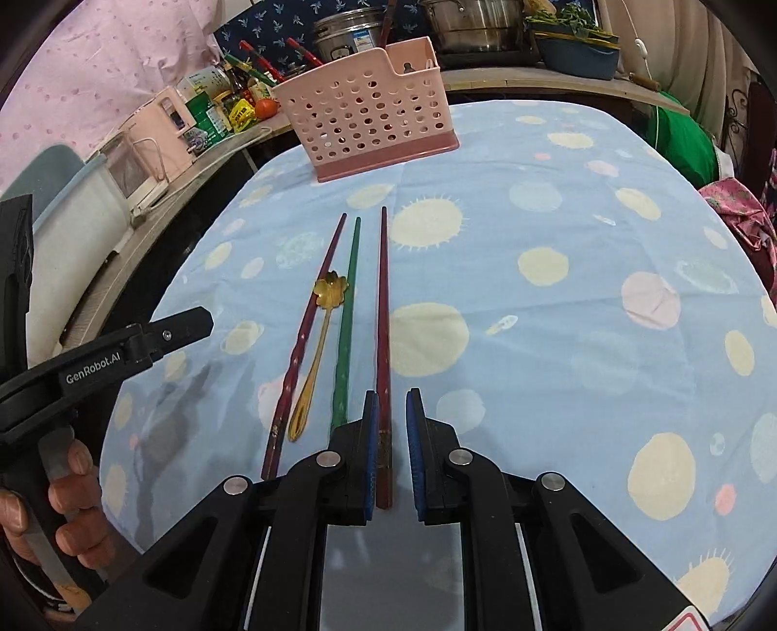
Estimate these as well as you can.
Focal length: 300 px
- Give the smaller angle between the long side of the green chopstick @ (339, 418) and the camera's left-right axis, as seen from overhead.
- 90°
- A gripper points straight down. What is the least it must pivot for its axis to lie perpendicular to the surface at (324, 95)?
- 89°
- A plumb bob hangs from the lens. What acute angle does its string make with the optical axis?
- 40°
